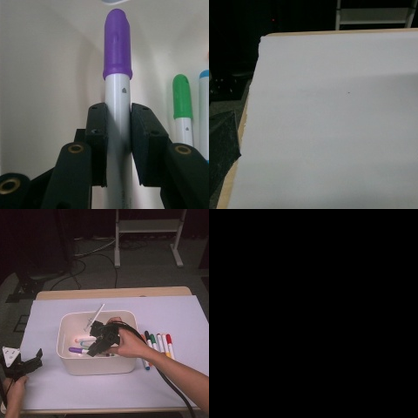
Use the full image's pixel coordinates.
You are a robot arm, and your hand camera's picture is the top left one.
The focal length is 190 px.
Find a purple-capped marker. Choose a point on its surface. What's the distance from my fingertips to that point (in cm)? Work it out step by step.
Where the fingertips would meet: at (114, 115), depth: about 11.2 cm
Purple-capped marker: at (118, 57), depth: about 10.4 cm
Ahead = object depth - fingertip depth = 10.4 - 11.2 = -0.8 cm
Right of the fingertips: about 0.2 cm
Down from the fingertips: about -3.3 cm
Total distance = sqrt(ahead^2 + right^2 + down^2) = sqrt((-0.8)^2 + 0.2^2 + (-3.3)^2) = 3.4 cm
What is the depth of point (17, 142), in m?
0.079
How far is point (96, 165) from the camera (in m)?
0.074
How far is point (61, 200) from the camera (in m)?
0.047
